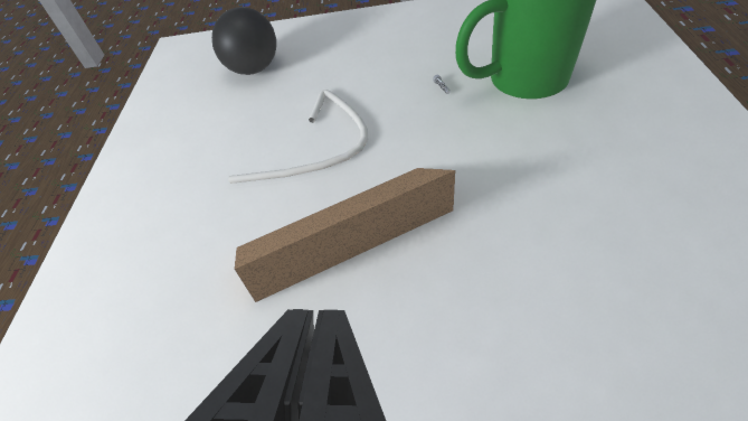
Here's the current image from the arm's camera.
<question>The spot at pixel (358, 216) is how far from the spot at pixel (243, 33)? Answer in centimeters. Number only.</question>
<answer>26</answer>
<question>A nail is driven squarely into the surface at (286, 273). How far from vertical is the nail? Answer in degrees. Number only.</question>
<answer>90</answer>
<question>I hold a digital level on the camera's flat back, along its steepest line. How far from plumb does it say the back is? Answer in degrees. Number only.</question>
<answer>50</answer>
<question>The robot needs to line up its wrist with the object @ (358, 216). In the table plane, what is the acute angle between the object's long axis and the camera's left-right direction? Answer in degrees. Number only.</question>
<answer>26</answer>
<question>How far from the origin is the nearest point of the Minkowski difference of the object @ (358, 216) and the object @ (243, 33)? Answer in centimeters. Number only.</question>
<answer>20</answer>
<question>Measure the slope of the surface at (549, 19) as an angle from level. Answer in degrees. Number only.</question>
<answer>89</answer>
